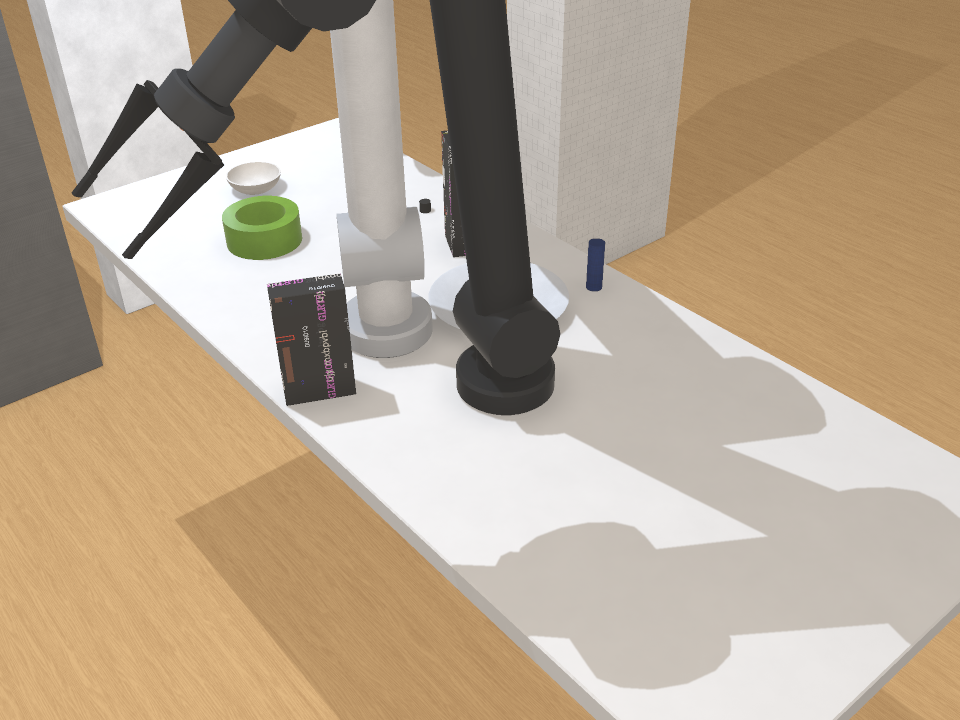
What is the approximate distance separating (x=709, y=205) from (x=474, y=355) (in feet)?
7.257

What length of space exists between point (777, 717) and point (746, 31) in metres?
4.257

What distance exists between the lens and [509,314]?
1.159 meters

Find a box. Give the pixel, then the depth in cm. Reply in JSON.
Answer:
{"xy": [312, 338], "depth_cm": 120.4}

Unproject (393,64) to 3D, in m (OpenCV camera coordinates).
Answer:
(-0.097, -0.333, 1.148)

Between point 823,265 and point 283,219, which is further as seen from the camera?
point 823,265

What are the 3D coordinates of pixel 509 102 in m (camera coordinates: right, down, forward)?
(0.030, -0.259, 1.025)

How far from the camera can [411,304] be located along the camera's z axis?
1.344 metres

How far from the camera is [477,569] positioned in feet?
3.399

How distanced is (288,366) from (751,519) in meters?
0.559

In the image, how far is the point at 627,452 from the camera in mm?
1176

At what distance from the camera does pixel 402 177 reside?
4.048ft

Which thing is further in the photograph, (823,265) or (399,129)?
(823,265)

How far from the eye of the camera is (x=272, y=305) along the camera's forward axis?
1164mm

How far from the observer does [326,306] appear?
118.4cm

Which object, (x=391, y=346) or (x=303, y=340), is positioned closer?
(x=303, y=340)

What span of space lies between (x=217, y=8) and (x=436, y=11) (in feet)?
14.553

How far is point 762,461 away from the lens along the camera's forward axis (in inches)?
45.72
